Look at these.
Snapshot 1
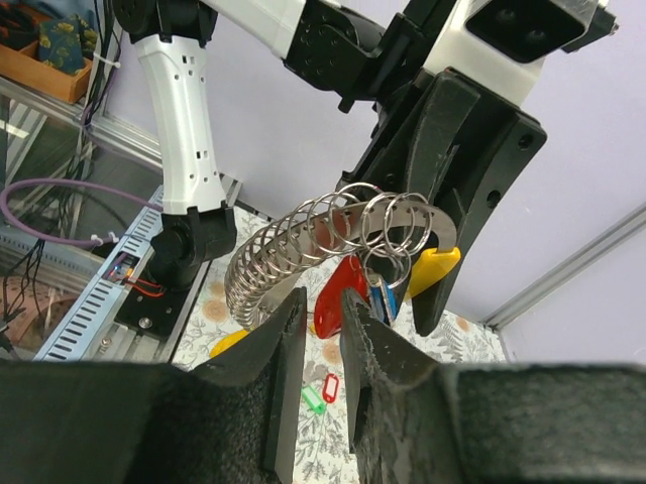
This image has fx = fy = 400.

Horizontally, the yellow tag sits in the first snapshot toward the right.
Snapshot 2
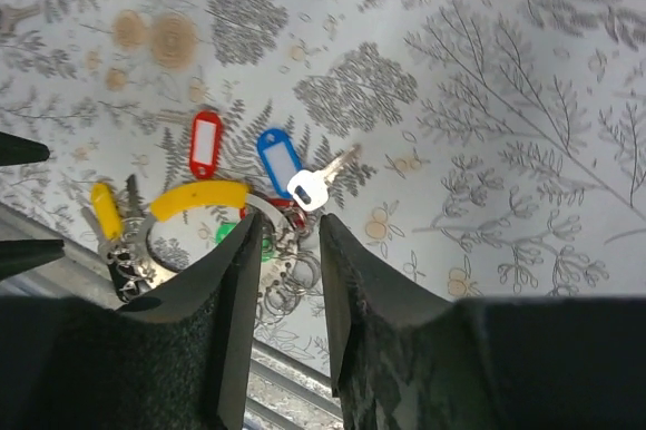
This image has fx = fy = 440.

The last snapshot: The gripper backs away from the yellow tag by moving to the right.
